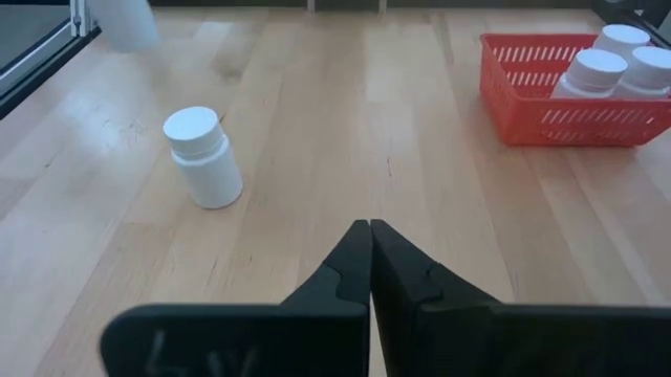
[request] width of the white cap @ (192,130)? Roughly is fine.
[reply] 3 centimeters
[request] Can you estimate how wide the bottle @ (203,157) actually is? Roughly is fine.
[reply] 4 centimeters
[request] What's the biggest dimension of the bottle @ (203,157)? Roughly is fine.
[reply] 8 centimeters
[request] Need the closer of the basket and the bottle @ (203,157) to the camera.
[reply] the bottle
